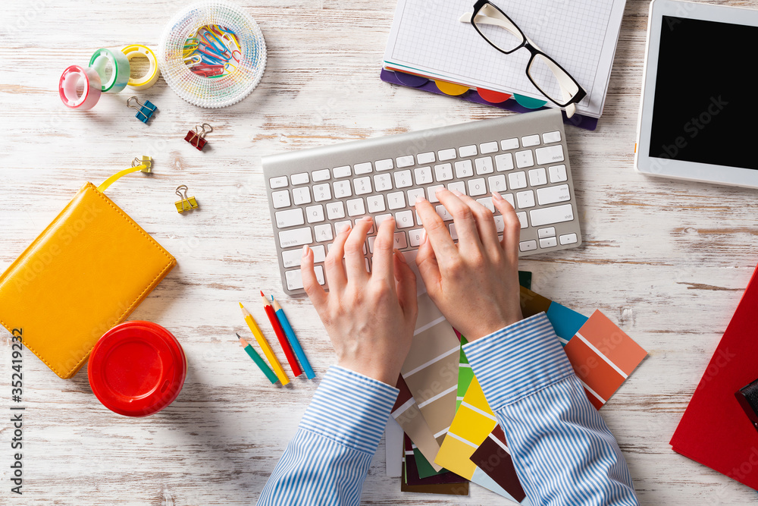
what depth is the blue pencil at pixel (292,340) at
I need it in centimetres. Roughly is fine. 53
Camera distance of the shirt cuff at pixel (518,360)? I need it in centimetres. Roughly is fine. 50
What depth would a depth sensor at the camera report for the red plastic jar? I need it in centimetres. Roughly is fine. 48
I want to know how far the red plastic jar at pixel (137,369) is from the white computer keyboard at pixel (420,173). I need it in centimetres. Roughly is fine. 30
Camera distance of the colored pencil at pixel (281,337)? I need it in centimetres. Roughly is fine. 53
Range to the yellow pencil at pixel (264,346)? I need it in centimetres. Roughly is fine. 53
